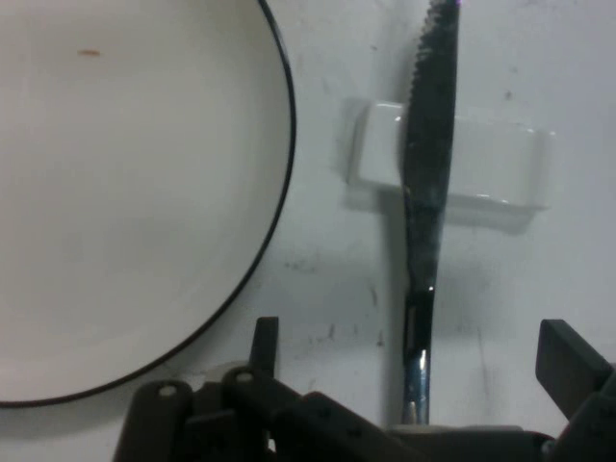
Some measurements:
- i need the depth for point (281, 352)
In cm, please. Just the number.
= 21.3
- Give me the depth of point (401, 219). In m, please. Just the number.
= 0.217
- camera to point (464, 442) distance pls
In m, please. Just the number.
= 0.105
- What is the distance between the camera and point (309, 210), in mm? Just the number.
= 216
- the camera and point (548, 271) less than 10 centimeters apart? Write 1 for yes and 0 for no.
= 0
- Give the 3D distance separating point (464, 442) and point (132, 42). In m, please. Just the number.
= 0.175
